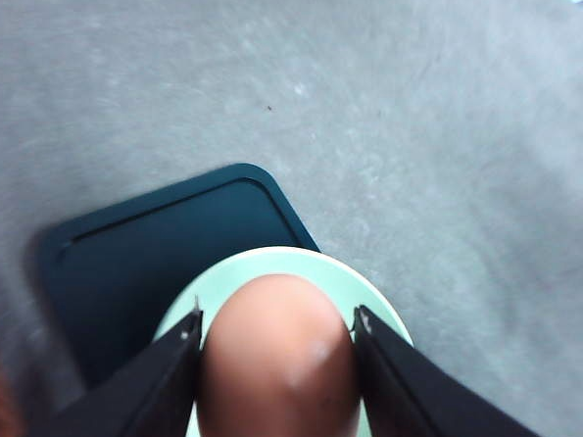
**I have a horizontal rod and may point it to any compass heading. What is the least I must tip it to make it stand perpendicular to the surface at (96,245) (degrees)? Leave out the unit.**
88

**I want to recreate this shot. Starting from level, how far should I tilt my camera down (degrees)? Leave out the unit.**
55

